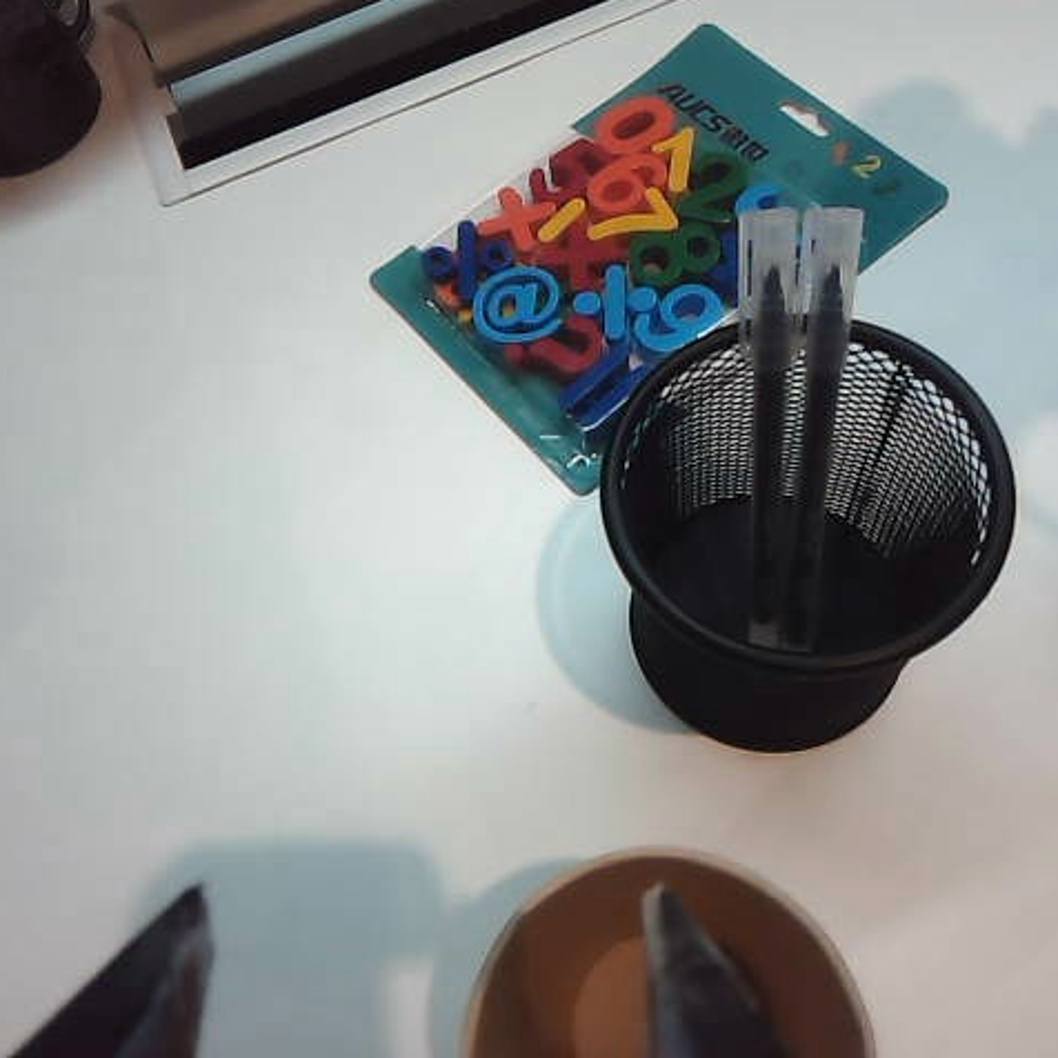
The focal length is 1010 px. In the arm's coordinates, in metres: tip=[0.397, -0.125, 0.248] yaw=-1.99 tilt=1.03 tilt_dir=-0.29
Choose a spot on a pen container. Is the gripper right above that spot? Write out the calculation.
Pen container: pixel (765, 699)
Going straight down, the gripper lands at: (635, 1038)
Gap right in the image ≈ 0.042 m
Gap up in the image ≈ 0.080 m
Image right, in the arm's axes = (cos(yaw), sin(yaw)) = (cos(-1.99), sin(-1.99)) = (-0.407, -0.913)
Image up, in the arm's axes = (-sin(yaw), cos(yaw)) = (0.913, -0.407)
Move = gap right × image right + gap up × image up = 0.042 × (-0.407, -0.913) + 0.080 × (0.913, -0.407) = (0.056, -0.071) m
Target = tip + move = (0.397, -0.125) + (0.056, -0.071) = (0.453, -0.196) m
Distance to move = √(0.056² + (-0.071)²) = 0.090 m
Lined up (within 0.02 m)? 0.090 ≥ 0.02, so no
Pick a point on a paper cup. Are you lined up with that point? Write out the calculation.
Paper cup: pixel (559, 1003)
Going straight down, the gripper lands at: (635, 1038)
Gap right in the image ≈ -0.016 m
Gap up in the image ≈ 0.006 m
Image right, in the arm's axes = (cos(yaw), sin(yaw)) = (cos(-1.99), sin(-1.99)) = (-0.407, -0.913)
Image up, in the arm's axes = (-sin(yaw), cos(yaw)) = (0.913, -0.407)
Move = gap right × image right + gap up × image up = -0.016 × (-0.407, -0.913) + 0.006 × (0.913, -0.407) = (0.012, 0.012) m
Target = tip + move = (0.397, -0.125) + (0.012, 0.012) = (0.409, -0.113) m
Distance to move = √(0.012² + 0.012²) = 0.017 m
Lined up (within 0.02 m)? 0.017 < 0.02, so yes
